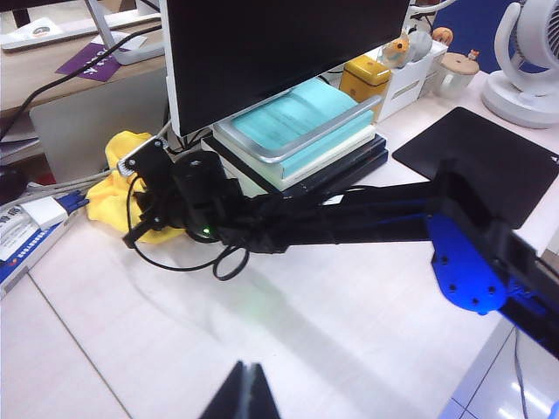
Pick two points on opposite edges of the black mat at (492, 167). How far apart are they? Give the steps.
Physical size ≈ 27.1 cm
Edge pixels: (427, 128), (542, 196)
Size in the image = sqrt((542 - 427)^2 + (196 - 128)^2) = 134 px
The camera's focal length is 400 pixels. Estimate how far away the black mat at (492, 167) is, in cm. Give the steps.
Distance = focal length * physical size / size in the image = 400 * 27.1 / 134 = 80.9 cm
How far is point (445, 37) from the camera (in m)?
1.015
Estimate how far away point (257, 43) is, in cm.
49.7
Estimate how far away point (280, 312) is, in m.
0.541
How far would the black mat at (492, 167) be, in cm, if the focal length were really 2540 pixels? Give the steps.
Distance = focal length * physical size / size in the image = 2540 * 27.1 / 134 = 513.7 cm
